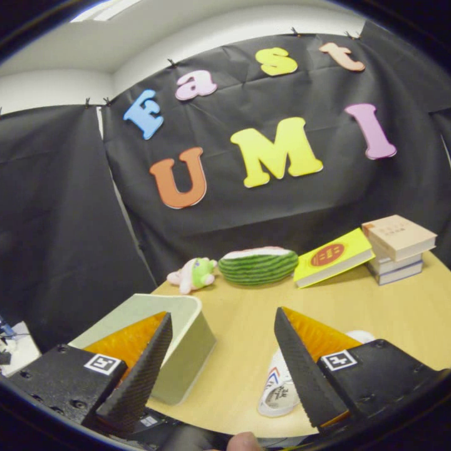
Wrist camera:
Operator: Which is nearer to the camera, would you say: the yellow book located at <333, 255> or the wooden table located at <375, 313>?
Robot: That would be the wooden table.
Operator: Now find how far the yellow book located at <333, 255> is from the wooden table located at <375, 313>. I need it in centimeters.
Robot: Just about 28 cm.
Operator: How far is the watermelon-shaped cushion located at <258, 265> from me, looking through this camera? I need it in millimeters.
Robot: It's about 660 mm away.
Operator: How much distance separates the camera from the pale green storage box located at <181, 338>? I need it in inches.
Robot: It's about 13 in away.
